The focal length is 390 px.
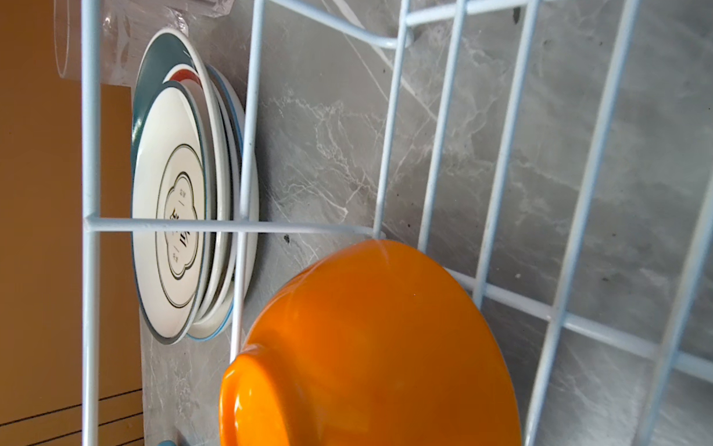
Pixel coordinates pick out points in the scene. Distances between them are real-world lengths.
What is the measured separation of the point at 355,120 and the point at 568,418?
0.15m

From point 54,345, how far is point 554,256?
24.94 inches

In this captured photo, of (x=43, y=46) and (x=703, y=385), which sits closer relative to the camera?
(x=703, y=385)

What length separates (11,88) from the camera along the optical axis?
509mm

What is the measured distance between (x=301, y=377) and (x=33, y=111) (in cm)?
59.4

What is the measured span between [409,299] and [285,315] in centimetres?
3.9

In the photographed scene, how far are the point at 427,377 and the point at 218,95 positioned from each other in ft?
0.75

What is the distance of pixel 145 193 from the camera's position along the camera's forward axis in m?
0.36

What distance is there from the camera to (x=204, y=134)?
246mm

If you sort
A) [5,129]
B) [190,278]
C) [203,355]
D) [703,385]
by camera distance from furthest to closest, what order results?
[5,129], [203,355], [190,278], [703,385]

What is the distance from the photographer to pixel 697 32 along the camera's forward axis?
0.342 feet

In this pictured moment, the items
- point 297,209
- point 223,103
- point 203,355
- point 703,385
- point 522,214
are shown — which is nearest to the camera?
point 703,385

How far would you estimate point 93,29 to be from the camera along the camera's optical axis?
0.12 meters

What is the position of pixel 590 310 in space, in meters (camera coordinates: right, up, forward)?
(0.075, -0.026, 0.120)

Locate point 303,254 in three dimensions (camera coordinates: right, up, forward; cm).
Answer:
(-3.3, -1.9, 24.2)

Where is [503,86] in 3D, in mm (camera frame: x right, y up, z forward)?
(54, 46, 146)

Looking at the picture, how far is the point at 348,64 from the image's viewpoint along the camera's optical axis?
21.1cm

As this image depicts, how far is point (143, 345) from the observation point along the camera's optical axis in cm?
51.9

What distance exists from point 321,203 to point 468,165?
97 millimetres

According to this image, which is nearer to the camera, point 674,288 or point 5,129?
point 674,288

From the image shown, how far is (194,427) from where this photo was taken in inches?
15.31

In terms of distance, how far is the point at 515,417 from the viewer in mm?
108
